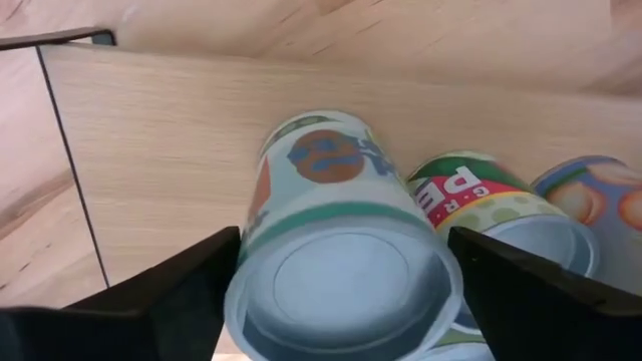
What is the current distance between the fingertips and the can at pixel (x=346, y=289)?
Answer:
0.019 m
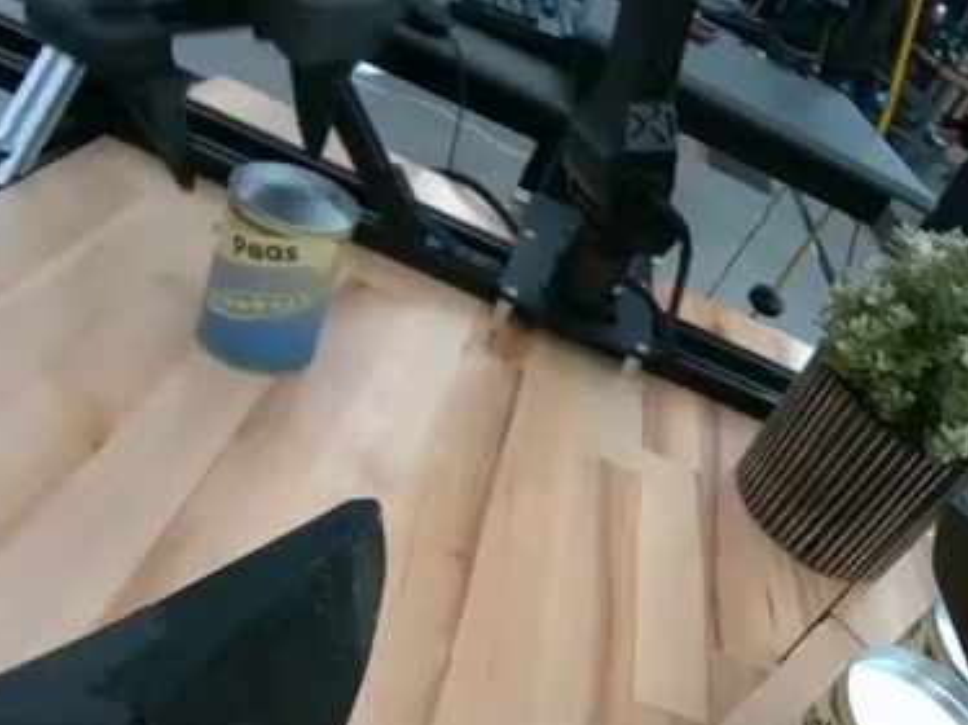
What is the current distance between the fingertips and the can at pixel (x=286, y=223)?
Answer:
0.367 m
